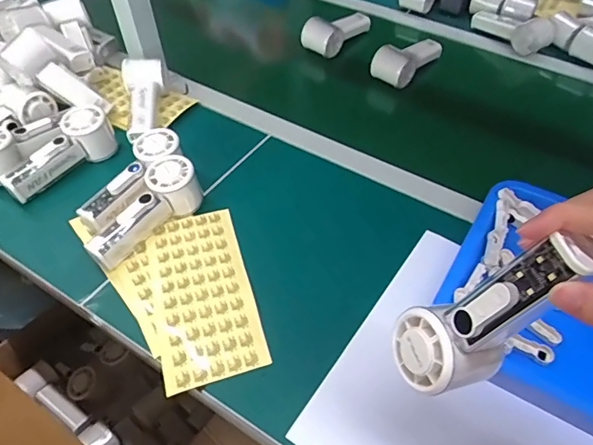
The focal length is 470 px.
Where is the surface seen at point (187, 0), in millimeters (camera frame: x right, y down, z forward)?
(-479, -980, 2093)

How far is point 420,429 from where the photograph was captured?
17.27 inches

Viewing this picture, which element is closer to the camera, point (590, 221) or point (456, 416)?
point (590, 221)

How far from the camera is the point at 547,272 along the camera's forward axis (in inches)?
9.65

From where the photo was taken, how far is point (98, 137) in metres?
0.661

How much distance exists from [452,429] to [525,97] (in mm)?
832

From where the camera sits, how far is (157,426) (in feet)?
2.754

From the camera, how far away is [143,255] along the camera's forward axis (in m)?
0.566

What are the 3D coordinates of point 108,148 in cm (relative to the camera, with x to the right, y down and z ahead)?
(-26.6, -10.4, 67.8)

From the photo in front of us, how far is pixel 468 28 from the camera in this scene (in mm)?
942

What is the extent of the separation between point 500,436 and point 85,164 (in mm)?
615

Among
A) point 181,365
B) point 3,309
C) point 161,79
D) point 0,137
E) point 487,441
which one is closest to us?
point 487,441

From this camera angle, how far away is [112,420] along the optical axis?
838mm

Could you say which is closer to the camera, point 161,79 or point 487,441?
point 487,441

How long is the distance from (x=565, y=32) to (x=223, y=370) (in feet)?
2.920

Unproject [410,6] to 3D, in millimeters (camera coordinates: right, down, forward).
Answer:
(246, -466, 993)

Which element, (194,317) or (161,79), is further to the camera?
(161,79)

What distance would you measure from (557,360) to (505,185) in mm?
229

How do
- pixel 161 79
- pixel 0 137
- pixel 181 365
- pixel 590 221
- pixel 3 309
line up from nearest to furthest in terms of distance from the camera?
pixel 590 221 < pixel 181 365 < pixel 0 137 < pixel 161 79 < pixel 3 309

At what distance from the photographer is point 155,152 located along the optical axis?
1.971ft

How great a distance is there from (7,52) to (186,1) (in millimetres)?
1605

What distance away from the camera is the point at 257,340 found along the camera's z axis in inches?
19.30

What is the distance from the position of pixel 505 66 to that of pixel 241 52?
4.457 ft
